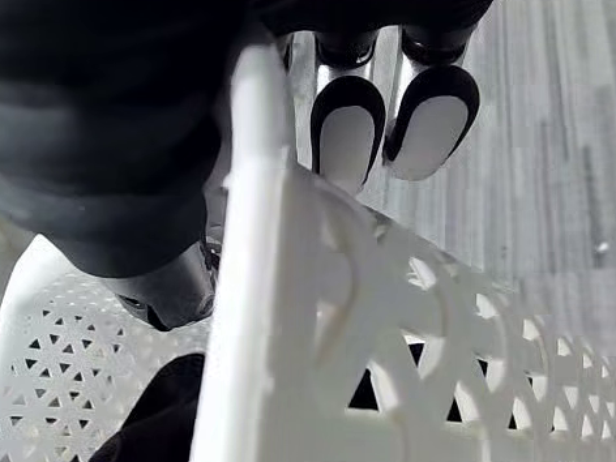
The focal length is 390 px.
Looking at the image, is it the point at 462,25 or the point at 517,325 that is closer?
the point at 462,25

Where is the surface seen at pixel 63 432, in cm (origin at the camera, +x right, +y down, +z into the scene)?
(-12.5, 10.3, 19.2)

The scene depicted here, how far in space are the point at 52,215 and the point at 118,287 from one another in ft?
0.077

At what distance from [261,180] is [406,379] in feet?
0.129

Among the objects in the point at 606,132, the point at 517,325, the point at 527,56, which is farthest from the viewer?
the point at 527,56

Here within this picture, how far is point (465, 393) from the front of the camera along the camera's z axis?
7.6 centimetres

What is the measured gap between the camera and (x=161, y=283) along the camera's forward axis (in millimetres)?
78

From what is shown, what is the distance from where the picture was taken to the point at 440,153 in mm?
124

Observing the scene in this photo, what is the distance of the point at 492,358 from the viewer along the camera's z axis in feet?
0.293

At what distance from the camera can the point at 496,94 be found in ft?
2.886

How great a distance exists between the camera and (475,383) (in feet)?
0.263

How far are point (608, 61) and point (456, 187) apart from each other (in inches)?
13.17

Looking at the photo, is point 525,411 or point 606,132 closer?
point 525,411

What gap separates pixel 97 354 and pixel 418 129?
0.192 m

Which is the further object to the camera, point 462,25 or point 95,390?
point 95,390

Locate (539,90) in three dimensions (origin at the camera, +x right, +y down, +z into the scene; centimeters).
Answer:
(44.0, -26.7, 78.1)

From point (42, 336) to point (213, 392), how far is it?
18.9 centimetres

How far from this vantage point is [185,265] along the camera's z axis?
76 mm

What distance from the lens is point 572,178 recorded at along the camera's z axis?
0.669m

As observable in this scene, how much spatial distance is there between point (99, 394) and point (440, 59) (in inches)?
8.69

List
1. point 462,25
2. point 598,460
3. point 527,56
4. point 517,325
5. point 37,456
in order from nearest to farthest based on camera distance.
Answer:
1. point 462,25
2. point 517,325
3. point 598,460
4. point 37,456
5. point 527,56

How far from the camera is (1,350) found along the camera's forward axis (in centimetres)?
18.0

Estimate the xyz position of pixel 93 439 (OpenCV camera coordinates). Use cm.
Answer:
(-11.4, 11.0, 20.1)
